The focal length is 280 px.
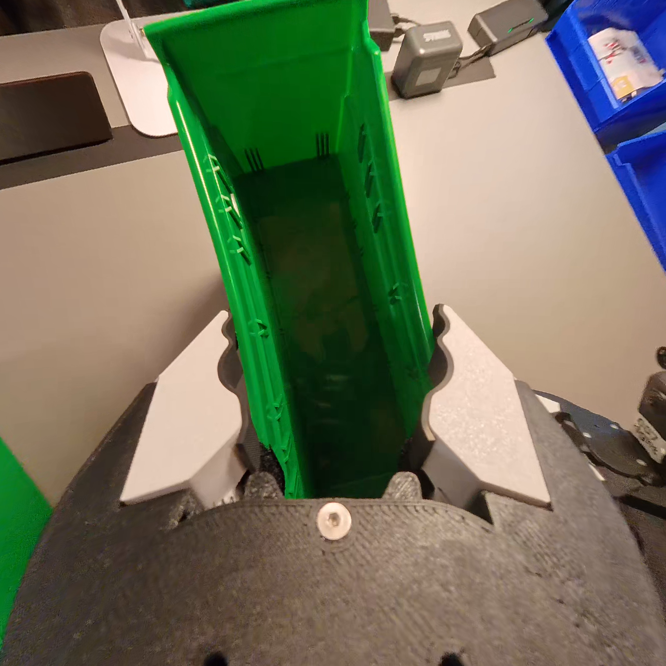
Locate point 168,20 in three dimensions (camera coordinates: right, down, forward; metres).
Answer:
(-0.072, -0.136, 0.122)

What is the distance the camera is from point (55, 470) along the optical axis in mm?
285

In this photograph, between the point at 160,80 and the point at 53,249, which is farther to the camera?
the point at 160,80

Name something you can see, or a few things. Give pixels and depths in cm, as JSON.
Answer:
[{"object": "green bin", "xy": [277, 108], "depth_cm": 17.4}]

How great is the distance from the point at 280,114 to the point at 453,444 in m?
0.209

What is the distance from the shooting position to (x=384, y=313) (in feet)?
0.618

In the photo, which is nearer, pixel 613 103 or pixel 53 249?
pixel 53 249

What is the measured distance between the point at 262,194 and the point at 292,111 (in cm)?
5.9

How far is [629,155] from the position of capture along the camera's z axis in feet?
1.637

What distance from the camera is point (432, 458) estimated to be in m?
0.068

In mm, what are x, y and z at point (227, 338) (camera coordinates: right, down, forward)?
(-40, 2, 106)

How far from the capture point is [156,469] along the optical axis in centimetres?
6.2

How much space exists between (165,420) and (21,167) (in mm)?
450

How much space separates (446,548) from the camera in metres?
0.047

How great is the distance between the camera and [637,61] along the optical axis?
535 millimetres

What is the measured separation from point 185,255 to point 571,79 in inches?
29.13

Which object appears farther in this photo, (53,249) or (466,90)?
(466,90)

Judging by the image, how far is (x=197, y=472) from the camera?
62mm
